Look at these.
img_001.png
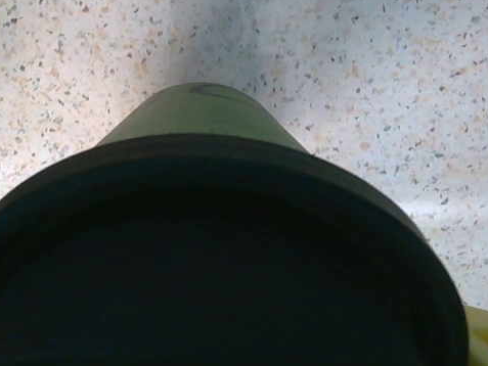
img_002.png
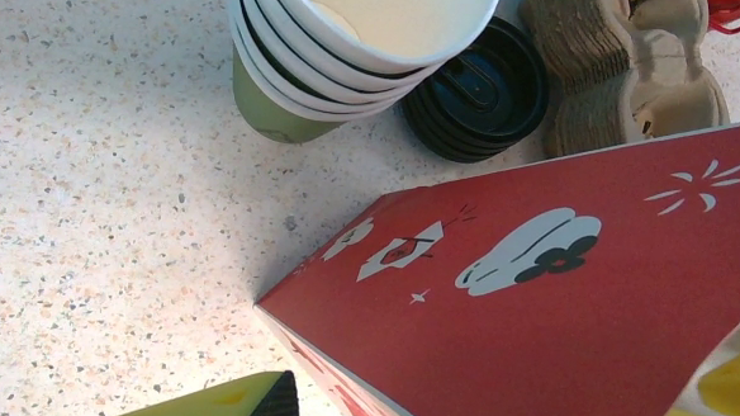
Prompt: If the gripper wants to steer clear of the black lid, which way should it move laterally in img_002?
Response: Left

